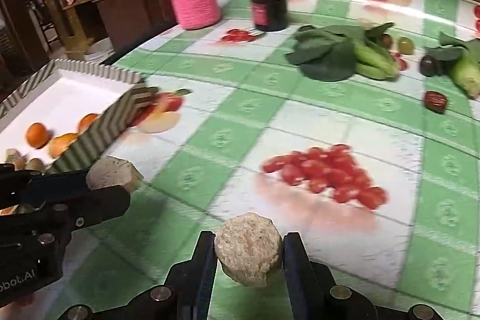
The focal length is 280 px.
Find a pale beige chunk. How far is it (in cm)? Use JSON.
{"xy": [248, 254], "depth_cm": 10.6}
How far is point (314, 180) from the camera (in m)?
0.200
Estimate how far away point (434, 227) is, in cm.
15.9
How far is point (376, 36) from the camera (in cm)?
30.0
